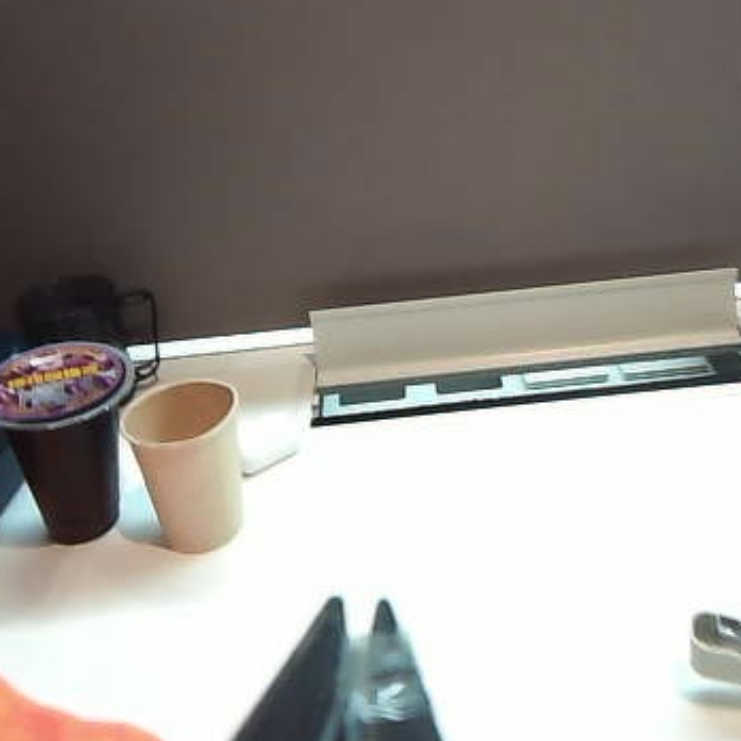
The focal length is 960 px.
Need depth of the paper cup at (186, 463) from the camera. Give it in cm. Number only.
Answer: 59.0
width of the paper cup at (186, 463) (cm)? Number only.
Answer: 6.2
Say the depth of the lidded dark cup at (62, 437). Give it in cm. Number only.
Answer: 59.2
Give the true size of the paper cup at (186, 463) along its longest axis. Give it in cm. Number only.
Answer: 10.9
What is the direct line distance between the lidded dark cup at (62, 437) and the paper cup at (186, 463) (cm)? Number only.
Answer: 7.7
